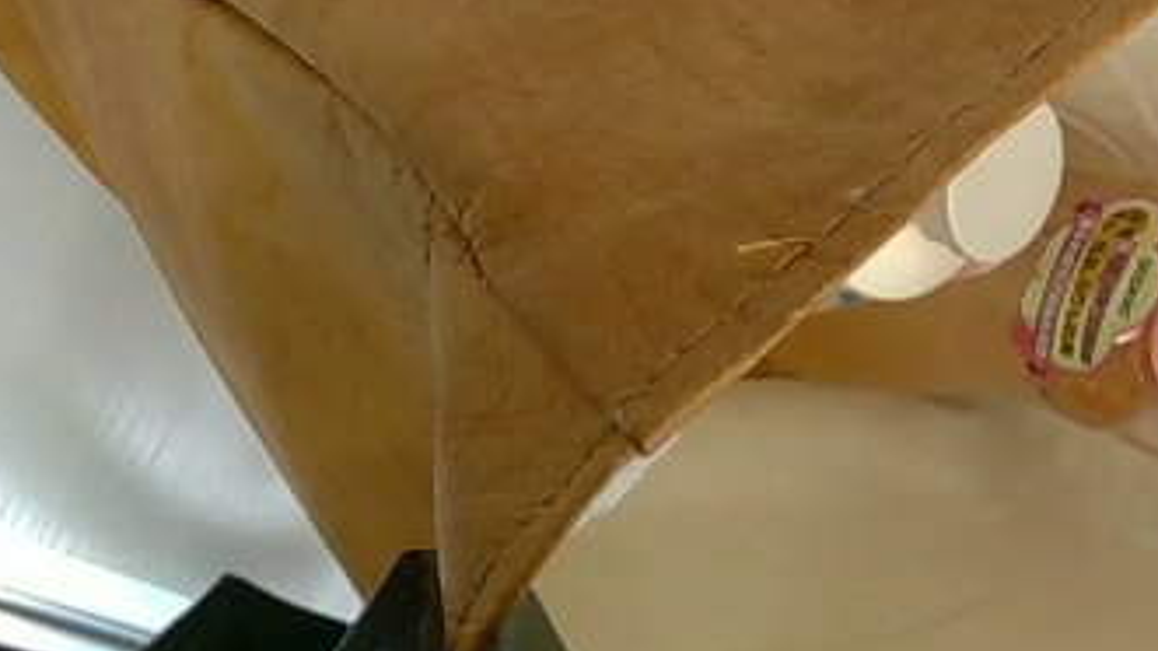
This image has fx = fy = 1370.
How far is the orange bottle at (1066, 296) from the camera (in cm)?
34.5
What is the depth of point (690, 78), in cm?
12.6
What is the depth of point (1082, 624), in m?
0.327
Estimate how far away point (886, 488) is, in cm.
38.0
